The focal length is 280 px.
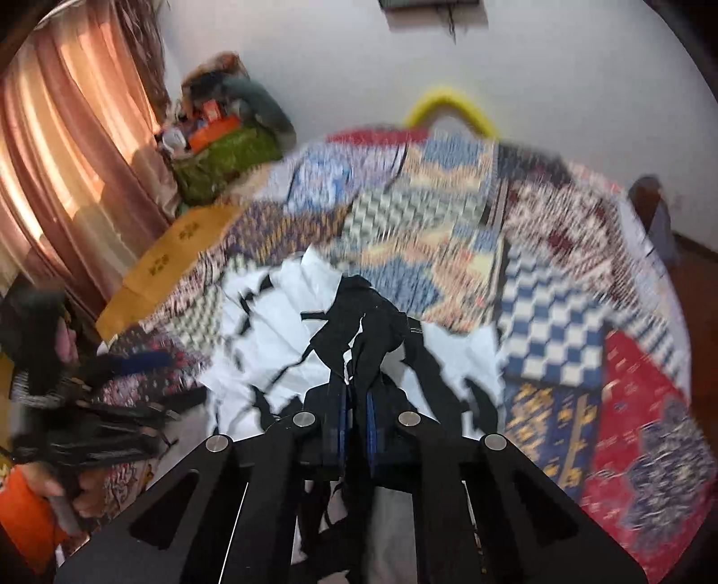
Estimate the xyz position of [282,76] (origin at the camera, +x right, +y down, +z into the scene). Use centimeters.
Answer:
(-36.0, -118.9, 109.9)

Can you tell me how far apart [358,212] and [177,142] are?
1.636 meters

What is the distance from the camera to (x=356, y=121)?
1.197 m

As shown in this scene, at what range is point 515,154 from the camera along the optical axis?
0.390 metres

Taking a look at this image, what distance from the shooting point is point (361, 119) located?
1.182 meters

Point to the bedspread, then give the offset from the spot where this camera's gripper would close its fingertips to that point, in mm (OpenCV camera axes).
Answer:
[552, 315], offset (151, -24, 39)

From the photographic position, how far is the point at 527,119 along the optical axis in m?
0.808

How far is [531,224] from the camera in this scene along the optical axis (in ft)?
1.030

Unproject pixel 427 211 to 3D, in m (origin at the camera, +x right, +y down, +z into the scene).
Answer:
(0.110, -0.124, 0.372)

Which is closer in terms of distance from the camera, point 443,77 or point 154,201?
point 443,77

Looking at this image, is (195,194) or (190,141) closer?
(190,141)

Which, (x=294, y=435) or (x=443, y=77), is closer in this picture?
(x=294, y=435)

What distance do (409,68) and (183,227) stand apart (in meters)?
1.099

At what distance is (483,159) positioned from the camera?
0.409m

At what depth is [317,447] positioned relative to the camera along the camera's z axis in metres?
0.072

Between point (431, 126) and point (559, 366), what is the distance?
1.260 metres

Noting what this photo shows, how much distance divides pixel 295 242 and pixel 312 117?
1197mm

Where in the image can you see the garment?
(278, 360)

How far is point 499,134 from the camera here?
3.062 ft
